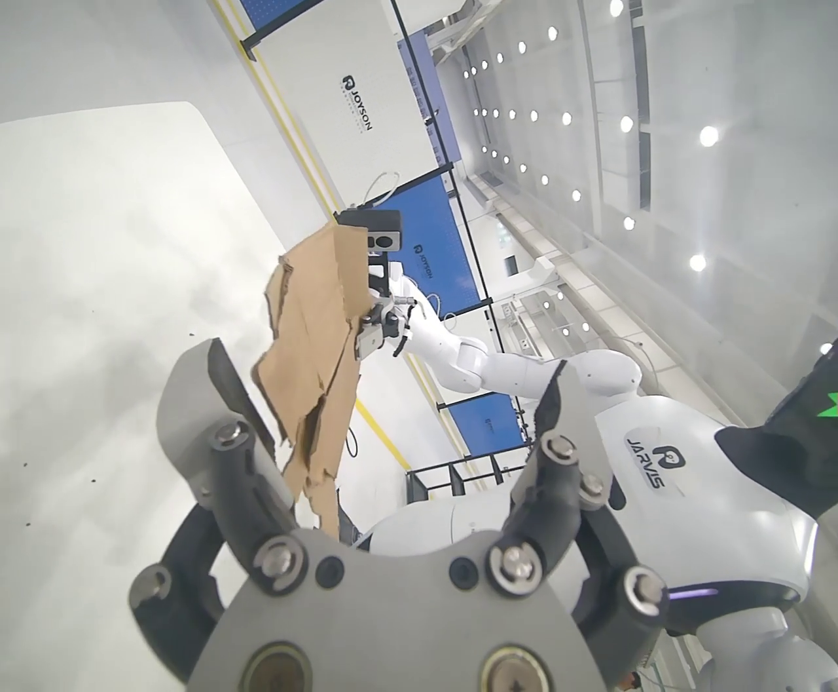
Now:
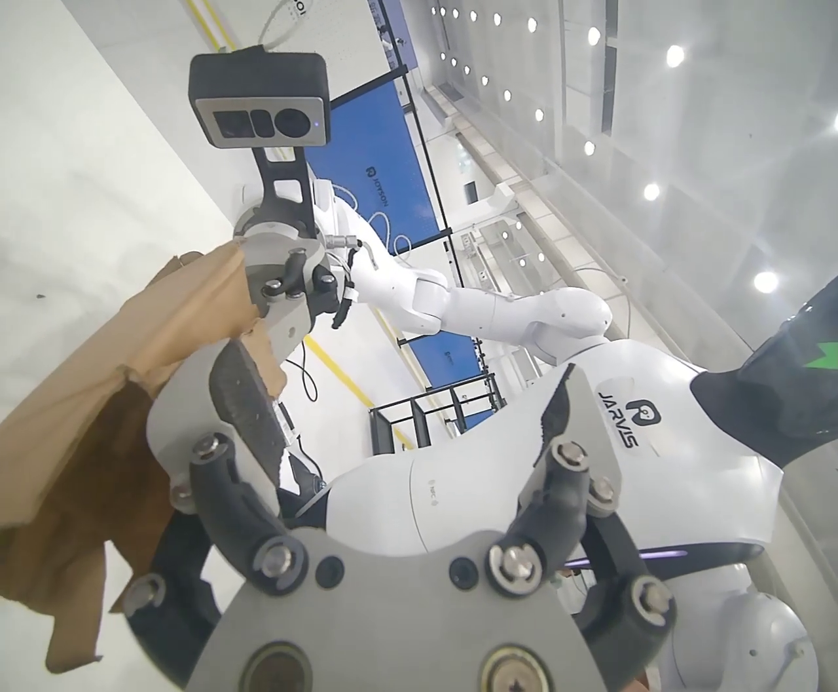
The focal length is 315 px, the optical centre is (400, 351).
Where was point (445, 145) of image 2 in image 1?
[486, 224]
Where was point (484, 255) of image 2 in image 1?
[525, 324]
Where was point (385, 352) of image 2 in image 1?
[424, 415]
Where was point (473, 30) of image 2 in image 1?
[512, 126]
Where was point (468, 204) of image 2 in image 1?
[508, 276]
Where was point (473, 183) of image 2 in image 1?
[512, 257]
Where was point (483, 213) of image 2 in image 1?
[523, 285]
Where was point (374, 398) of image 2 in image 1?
[411, 460]
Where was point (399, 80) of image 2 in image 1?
[445, 173]
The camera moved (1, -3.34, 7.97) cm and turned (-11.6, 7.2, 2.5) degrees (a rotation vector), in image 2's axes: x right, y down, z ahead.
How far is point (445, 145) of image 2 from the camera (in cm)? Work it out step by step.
In image 1: (486, 224)
Lens distortion: small
Without the rotation = (486, 224) rotated by (11.6, -7.2, -2.5) degrees = (444, 144)
Parallax in x = 444 - 445 = -1 px, too small to triangulate
Depth by eye ~ 591.0 cm
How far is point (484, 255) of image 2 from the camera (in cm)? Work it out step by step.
In image 1: (525, 324)
Lens distortion: small
Without the rotation = (525, 324) rotated by (11.6, -7.2, -2.5) degrees = (482, 255)
Parallax in x = 482 - 484 = -2 px, too small to triangulate
Depth by eye ~ 607.4 cm
